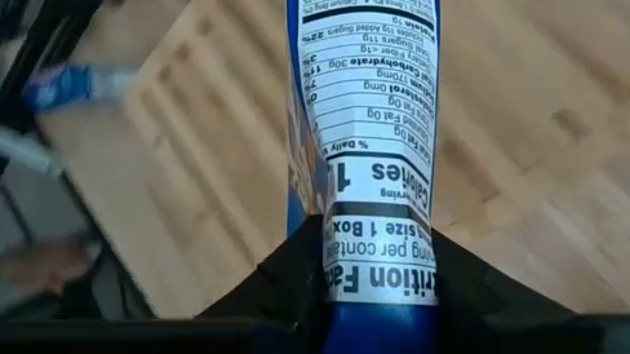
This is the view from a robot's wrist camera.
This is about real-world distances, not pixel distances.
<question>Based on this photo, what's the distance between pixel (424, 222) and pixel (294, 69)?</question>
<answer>1.7 inches</answer>
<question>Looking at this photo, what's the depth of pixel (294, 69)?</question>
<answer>3.7 inches</answer>
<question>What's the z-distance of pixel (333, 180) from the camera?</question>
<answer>3.2 inches</answer>
